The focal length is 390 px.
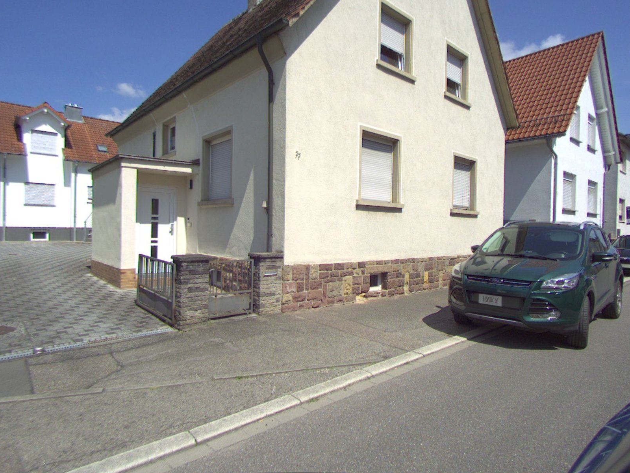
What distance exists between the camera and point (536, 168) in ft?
50.2

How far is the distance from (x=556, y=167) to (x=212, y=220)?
1322cm

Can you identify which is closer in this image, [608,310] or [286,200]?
[286,200]

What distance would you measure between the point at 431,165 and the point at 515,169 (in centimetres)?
840

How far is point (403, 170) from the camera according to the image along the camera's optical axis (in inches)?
342

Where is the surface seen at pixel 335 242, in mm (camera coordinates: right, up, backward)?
(372, -105, -7326)

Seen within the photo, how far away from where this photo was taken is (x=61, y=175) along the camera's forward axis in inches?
877

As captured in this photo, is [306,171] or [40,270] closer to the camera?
[306,171]

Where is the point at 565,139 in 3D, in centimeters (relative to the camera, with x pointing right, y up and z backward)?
(983, 365, -1566)

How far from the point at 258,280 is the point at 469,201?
7285 millimetres

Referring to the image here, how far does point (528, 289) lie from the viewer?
512cm

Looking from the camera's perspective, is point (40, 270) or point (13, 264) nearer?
point (40, 270)

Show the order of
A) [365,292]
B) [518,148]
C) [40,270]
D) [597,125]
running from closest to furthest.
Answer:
1. [365,292]
2. [40,270]
3. [518,148]
4. [597,125]

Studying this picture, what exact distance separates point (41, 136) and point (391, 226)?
22.3 metres

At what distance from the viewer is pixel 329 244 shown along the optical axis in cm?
719

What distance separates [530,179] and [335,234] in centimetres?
1163

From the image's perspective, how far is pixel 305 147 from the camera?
6.71 m

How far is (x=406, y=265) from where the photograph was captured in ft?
28.8

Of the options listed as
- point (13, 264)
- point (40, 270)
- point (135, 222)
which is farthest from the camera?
point (13, 264)

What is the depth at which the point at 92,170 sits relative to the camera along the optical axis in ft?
32.0

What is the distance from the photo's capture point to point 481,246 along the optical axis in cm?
672

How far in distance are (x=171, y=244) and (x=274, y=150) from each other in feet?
13.5

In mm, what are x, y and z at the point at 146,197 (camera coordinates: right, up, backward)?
(-3884, 866, -8863)
